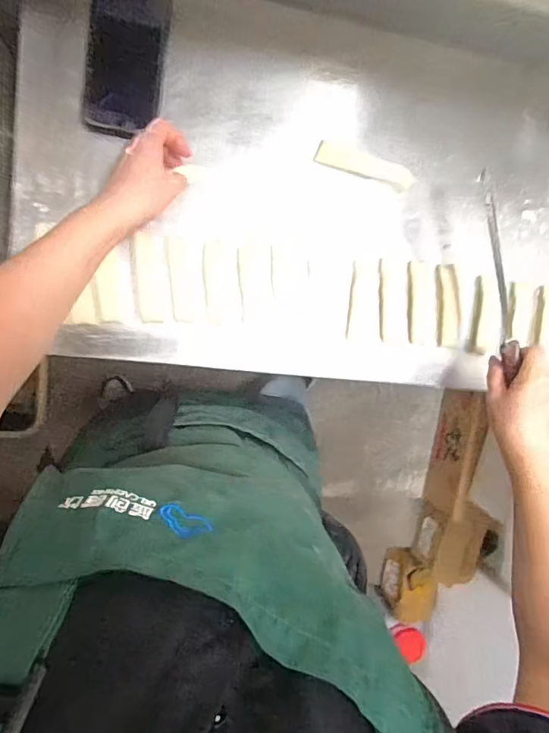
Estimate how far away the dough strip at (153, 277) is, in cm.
50.9
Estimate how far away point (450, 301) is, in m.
0.584
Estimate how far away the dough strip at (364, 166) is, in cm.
55.5
